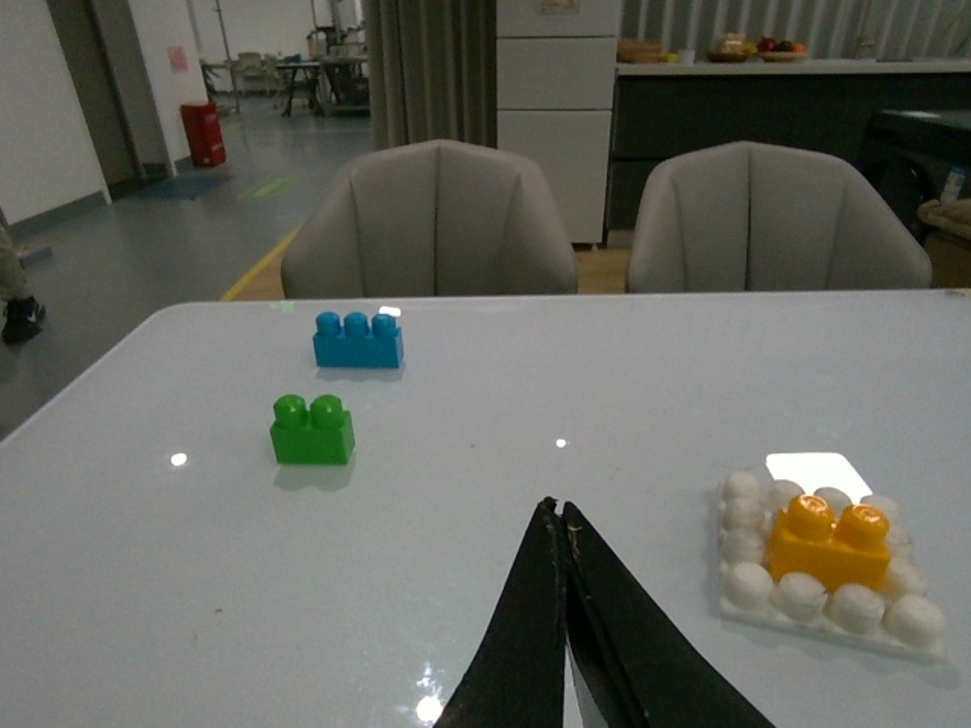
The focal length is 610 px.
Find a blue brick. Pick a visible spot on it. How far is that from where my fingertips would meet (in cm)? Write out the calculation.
Where the fingertips would meet: at (538, 500), depth: about 10.2 cm
Blue brick: at (358, 345), depth: about 67.8 cm
Ahead = object depth - fingertip depth = 67.8 - 10.2 = 57.6 cm
Right of the fingertips: about -15.0 cm
Down from the fingertips: about -5.3 cm
Distance = sqrt(ahead^2 + right^2 + down^2) = sqrt(57.6^2 + (-15.0)^2 + (-5.3)^2) = 59.8 cm
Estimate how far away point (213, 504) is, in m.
0.498
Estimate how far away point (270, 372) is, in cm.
69.6
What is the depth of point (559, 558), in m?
0.083
